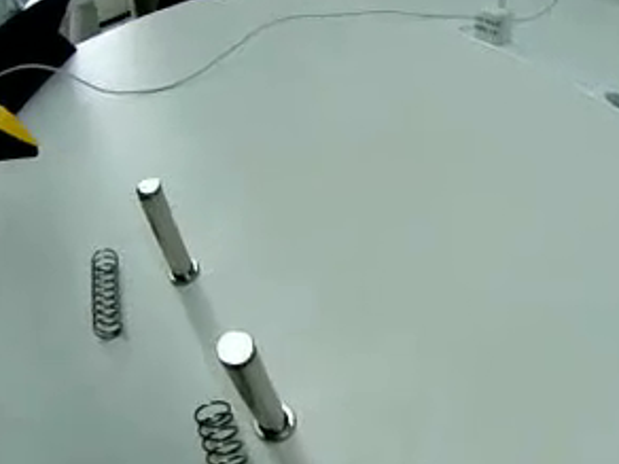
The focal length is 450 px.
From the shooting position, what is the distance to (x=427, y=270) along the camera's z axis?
0.690 feet

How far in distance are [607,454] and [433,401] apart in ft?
0.247

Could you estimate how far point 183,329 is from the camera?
0.665 feet

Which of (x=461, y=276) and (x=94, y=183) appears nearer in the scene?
(x=461, y=276)

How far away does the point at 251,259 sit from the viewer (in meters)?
0.229

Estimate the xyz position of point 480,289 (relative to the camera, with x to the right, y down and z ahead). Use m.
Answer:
(0.080, 0.026, 0.198)

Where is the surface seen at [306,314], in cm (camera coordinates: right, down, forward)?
(-0.2, 3.7, 20.0)

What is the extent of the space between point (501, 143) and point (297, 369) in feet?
0.692

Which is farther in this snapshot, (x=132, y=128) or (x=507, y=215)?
(x=132, y=128)

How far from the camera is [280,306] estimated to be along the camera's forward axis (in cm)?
20.5

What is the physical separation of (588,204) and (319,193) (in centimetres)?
16.4

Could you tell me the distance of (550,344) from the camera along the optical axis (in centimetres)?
17.1

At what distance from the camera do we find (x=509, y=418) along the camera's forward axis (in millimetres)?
150

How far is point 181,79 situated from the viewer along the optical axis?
0.421 metres

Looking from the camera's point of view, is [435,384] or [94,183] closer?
[435,384]

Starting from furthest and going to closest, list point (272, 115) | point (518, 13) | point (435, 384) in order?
point (518, 13) → point (272, 115) → point (435, 384)

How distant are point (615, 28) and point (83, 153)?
0.723 metres

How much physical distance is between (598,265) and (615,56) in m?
0.403

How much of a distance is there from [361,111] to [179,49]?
29.5 centimetres

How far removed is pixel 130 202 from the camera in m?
0.281

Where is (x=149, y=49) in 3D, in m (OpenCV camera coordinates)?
(-0.217, -0.236, 0.524)

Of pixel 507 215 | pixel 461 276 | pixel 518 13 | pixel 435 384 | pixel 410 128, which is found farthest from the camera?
pixel 518 13

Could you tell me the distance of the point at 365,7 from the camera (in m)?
0.554
